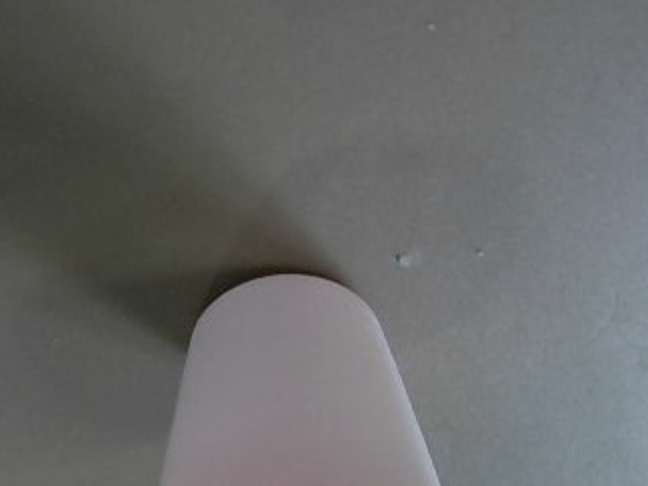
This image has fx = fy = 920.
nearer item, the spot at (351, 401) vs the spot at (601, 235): the spot at (351, 401)
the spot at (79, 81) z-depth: 0.220 m
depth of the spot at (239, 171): 0.241 m
